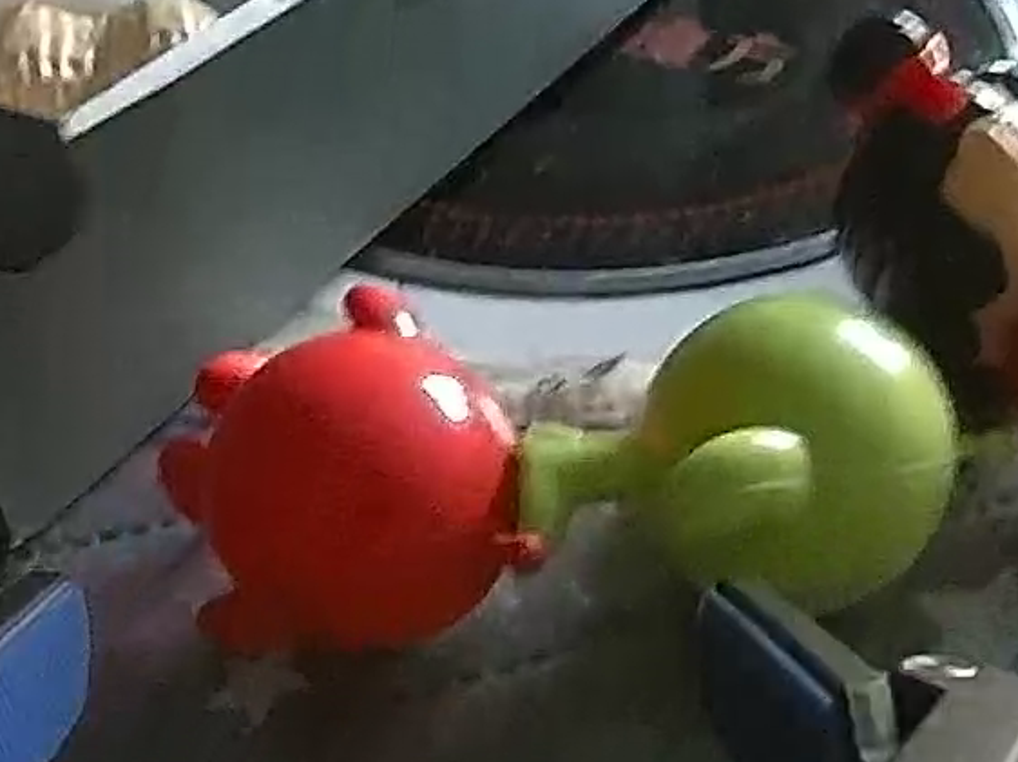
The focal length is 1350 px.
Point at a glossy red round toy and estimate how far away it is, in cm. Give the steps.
Location: (355, 476)
Opposite edges: (307, 340), (388, 647)
Size in pixels = √((388 − 307)² + (647 − 340)²) = 318 px
Real size ≈ 4.6 cm
Depth = focal length × real size ÷ size in pixels = 1350 × 4.6 ÷ 318 = 19.5 cm
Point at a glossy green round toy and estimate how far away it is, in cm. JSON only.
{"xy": [799, 444], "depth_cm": 17.1}
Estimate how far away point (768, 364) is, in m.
0.180
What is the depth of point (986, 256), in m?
0.198
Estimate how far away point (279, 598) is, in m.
0.195
